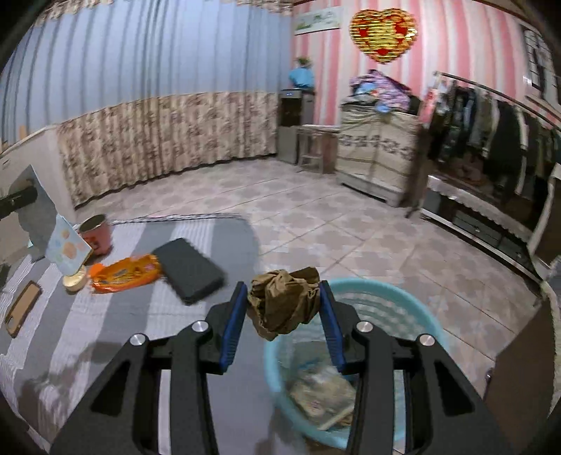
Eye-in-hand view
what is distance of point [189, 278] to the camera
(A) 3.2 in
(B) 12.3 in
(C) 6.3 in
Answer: B
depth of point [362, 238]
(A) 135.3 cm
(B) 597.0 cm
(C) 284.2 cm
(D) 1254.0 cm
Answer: A
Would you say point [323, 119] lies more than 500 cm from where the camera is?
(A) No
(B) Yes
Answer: A
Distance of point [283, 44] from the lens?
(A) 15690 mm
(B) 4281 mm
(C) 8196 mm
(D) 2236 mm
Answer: D
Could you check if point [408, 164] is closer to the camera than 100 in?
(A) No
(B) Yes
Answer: B
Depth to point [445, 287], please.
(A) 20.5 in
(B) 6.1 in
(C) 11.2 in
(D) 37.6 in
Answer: D
